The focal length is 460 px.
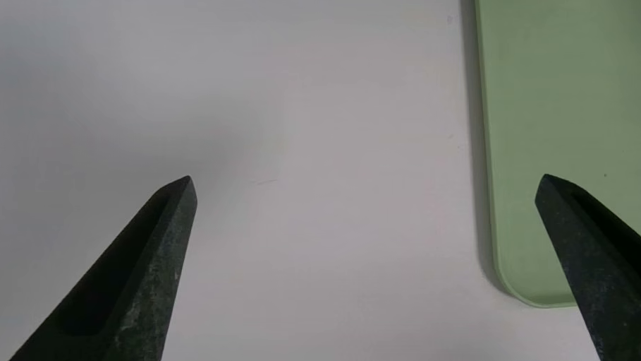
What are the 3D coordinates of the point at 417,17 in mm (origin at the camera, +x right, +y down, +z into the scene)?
(69, -114, 323)

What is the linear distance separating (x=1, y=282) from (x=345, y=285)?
0.23 metres

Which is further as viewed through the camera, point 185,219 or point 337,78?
point 337,78

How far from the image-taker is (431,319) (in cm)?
30.3

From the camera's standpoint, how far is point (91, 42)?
1.030 feet

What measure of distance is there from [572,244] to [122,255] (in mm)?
100

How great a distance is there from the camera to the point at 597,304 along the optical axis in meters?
0.09

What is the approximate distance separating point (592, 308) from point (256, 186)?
23.7 centimetres

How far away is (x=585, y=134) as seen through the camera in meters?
0.32

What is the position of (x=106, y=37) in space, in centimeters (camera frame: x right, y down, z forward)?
(-14.5, -9.7, 31.5)

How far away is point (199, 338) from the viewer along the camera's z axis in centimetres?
29.6

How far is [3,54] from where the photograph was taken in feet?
1.02

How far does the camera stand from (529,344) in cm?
30.3

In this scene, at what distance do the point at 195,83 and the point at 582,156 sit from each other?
27.3 cm

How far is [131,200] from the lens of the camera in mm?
304

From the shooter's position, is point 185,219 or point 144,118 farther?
point 144,118

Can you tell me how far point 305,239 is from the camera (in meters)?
0.30

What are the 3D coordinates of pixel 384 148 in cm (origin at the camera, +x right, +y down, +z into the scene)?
(4.4, -2.1, 31.3)

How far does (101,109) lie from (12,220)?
9.4cm

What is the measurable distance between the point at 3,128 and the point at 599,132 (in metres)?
0.41

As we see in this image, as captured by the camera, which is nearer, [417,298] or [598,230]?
[598,230]
